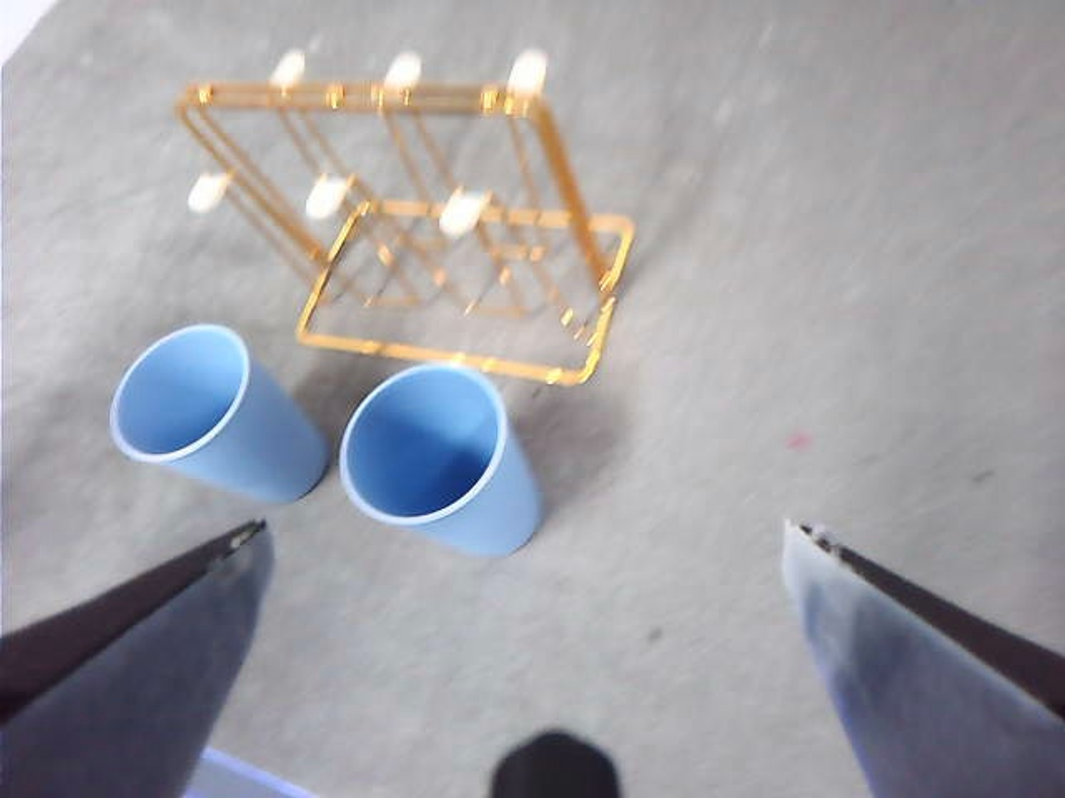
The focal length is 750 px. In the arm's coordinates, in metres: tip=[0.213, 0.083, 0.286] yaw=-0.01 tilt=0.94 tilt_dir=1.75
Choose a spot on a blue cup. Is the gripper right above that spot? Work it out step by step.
Blue cup: pixel (197, 408)
Where the gripper would land: (677, 741)
Gap right in the image ≈ -0.269 m
Gap up in the image ≈ 0.183 m
Image right, in the arm's axes = (cos(yaw), sin(yaw)) = (cos(-0.01), sin(-0.01)) = (1.000, -0.010)
Image up, in the arm's axes = (-sin(yaw), cos(yaw)) = (0.010, 1.000)
Move = gap right × image right + gap up × image up = -0.269 × (1.000, -0.010) + 0.183 × (0.010, 1.000) = (-0.267, 0.186) m
New position = tip + move = (0.213, 0.083) + (-0.267, 0.186) = (-0.054, 0.269) m
Distance to move = √((-0.267)² + 0.186²) = 0.325 m
Lined up (within 0.02 m)? 0.325 ≥ 0.02, so no
